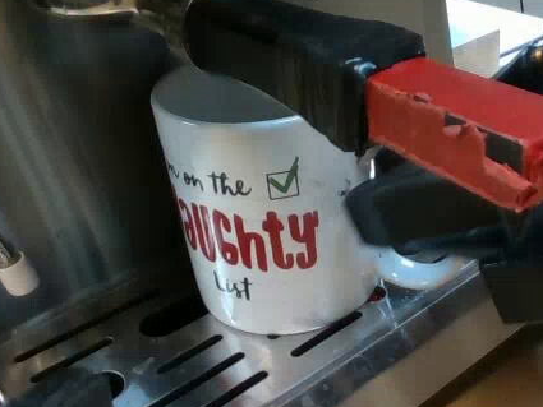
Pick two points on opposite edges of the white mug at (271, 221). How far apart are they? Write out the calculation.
Physical span ≈ 11.4 cm
Endpoints: (152, 102), (356, 306)
Span in pixels = √((356 - 152)² + (306 - 102)²) = 288 px
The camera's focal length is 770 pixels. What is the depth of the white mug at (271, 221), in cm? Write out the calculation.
Distance from the camera = focal length × physical span / span in pixels = 770 × 11.4 / 288 = 30.5 cm
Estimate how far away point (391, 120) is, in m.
0.170
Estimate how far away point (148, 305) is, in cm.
33.6
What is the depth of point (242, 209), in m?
0.279
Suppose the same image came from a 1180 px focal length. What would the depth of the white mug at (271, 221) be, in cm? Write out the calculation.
Distance from the camera = focal length × physical span / span in pixels = 1180 × 11.4 / 288 = 46.7 cm
